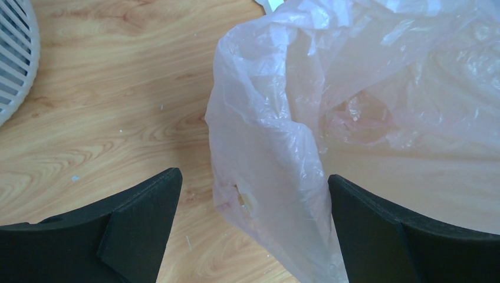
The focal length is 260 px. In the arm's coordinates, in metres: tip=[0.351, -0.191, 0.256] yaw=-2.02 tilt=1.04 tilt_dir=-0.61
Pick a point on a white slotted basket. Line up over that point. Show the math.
White slotted basket: at (19, 33)
Where the gripper would land: (250, 175)
Offset right in the picture ≈ -0.212 m
Offset up in the picture ≈ 0.141 m
Picture right, in the arm's axes = (cos(yaw), sin(yaw)) = (cos(-2.02), sin(-2.02)) = (-0.434, -0.901)
Picture up, in the arm's axes = (-sin(yaw), cos(yaw)) = (0.901, -0.434)
Move = offset right × picture right + offset up × picture up = -0.212 × (-0.434, -0.901) + 0.141 × (0.901, -0.434) = (0.219, 0.130) m
Goal = tip + move = (0.351, -0.191) + (0.219, 0.130) = (0.570, -0.061) m
Length of the move = √(0.219² + 0.130²) = 0.255 m
Lined up before moving (within 0.02 m)? 0.255 ≥ 0.02, so no
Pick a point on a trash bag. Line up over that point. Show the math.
Trash bag: at (308, 60)
Where the gripper would land: (250, 175)
Offset right in the picture ≈ 0.036 m
Offset up in the picture ≈ 0.076 m
Picture right, in the arm's axes = (cos(yaw), sin(yaw)) = (cos(-2.02), sin(-2.02)) = (-0.434, -0.901)
Picture up, in the arm's axes = (-sin(yaw), cos(yaw)) = (0.901, -0.434)
Move = offset right × picture right + offset up × picture up = 0.036 × (-0.434, -0.901) + 0.076 × (0.901, -0.434) = (0.053, -0.065) m
Goal = tip + move = (0.351, -0.191) + (0.053, -0.065) = (0.404, -0.256) m
Length of the move = √(0.053² + (-0.065)²) = 0.084 m
Lined up before moving (within 0.02 m)? 0.084 ≥ 0.02, so no
